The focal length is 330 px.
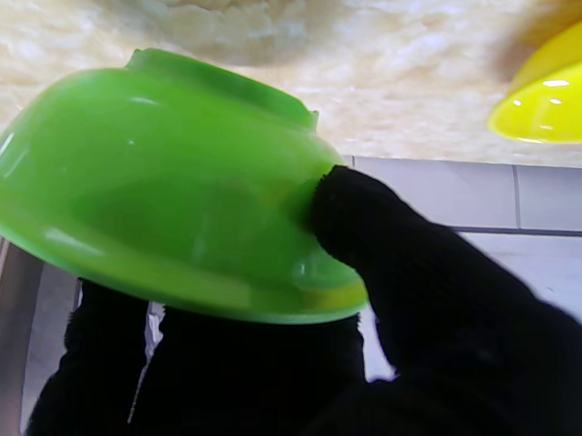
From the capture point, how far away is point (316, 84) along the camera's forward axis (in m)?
0.285

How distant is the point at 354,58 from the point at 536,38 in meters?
0.113

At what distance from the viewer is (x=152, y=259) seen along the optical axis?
75mm

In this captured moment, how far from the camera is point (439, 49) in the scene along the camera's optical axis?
0.243 m

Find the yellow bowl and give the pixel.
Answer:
(573, 96)

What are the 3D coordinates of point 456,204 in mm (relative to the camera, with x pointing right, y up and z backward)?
(234, 19, -510)

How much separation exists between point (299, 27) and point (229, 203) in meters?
0.178

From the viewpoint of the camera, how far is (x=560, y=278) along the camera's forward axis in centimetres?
52.8

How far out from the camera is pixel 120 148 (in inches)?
3.05

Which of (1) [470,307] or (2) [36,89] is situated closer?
(1) [470,307]

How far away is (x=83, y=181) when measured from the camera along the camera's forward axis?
74 millimetres

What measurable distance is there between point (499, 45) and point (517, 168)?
360mm

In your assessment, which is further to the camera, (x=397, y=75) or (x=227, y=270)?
(x=397, y=75)

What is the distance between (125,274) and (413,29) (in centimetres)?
22.9

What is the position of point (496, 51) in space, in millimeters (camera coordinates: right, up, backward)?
(140, 115, -247)

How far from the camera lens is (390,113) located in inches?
13.66

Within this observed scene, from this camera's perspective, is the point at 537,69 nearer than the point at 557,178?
Yes

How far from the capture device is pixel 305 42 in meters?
0.229

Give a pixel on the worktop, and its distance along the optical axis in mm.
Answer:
(416,72), 273 mm

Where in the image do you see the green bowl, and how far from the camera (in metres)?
[156,193], 0.077 metres
